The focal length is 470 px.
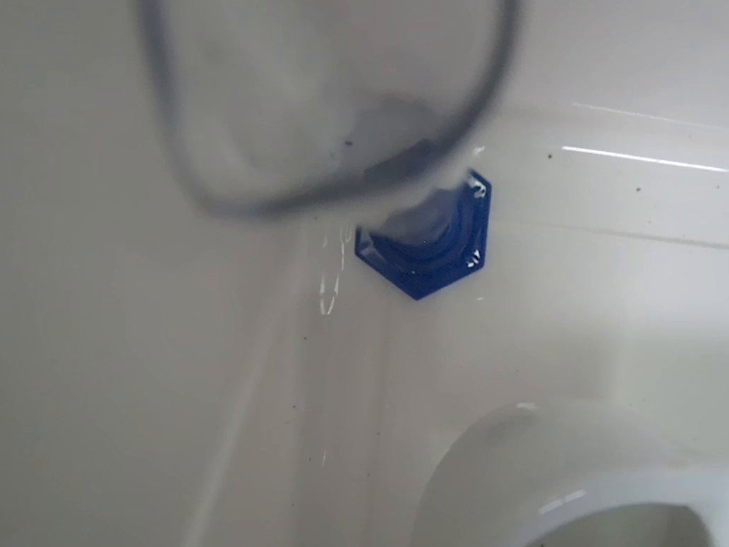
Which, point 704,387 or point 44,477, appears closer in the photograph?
point 704,387

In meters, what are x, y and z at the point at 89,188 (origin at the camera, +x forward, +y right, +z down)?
(0.156, -0.078, -0.022)

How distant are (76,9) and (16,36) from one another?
0.019 metres

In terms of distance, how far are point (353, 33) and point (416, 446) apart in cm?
11.7

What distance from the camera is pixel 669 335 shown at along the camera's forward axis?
0.138 m

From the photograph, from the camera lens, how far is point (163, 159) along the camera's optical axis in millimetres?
152

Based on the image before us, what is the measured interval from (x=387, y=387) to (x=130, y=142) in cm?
10.0

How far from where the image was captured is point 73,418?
16.9 centimetres

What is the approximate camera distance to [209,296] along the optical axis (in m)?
0.157

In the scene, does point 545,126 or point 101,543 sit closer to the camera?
point 545,126

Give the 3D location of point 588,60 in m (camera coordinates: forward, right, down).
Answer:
(0.132, 0.064, -0.056)

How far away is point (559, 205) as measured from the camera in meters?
0.138

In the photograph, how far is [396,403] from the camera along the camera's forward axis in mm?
151

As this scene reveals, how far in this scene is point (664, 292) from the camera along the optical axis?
0.137 m

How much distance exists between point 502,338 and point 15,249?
15.0cm

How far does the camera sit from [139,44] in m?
0.148

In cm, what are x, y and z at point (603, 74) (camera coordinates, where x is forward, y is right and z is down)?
(13.2, 6.8, -5.3)

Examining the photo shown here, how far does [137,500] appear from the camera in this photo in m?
0.170

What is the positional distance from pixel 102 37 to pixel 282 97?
0.161 ft

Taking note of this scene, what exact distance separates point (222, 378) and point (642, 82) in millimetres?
153
